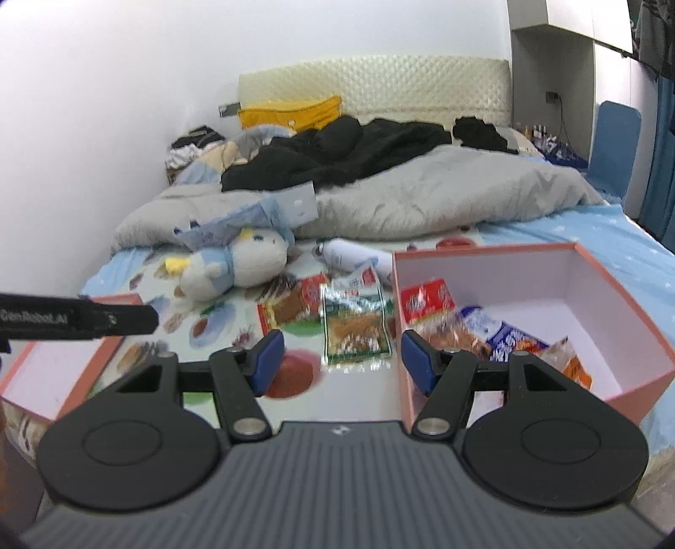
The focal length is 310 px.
Q1. Which is nearest the camera out of the box at (590, 271) and the point at (431, 224)?
A1. the box at (590, 271)

Q2. How do the point at (86, 243) and the point at (141, 139) compare, which is closer to the camera?
A2. the point at (86, 243)

Q3. Need depth of the point at (511, 270) from the camera.
A3. roughly 464 millimetres

Q4. What distance separates the point at (288, 126) from the camera?
A4. roughly 1760 millimetres

Q5. how about the point at (315, 306), is it farther than 300 millimetres from the camera
Yes or no?
A5. yes

Q6. camera to the point at (316, 45) distance pls
A6. roughly 1679 millimetres

